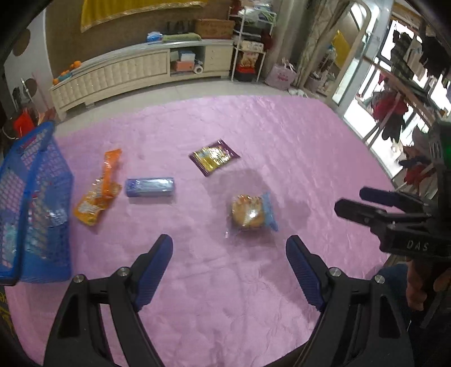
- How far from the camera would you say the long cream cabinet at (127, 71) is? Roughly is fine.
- 981 millimetres
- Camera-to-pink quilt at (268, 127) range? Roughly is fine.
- 395 millimetres
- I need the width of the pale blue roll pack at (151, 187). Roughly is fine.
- 30 millimetres
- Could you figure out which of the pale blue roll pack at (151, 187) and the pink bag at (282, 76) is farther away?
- The pink bag
